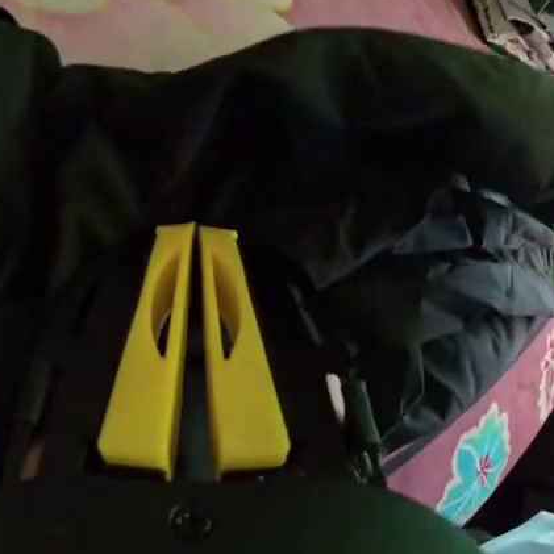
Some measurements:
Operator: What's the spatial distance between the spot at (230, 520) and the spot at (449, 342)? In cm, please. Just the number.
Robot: 25.6
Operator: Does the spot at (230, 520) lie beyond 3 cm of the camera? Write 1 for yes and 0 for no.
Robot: 1
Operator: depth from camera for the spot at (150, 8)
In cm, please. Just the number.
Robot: 21.5
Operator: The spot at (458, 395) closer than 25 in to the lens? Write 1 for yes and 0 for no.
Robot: 1
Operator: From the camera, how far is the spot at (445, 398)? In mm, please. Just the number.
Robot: 260
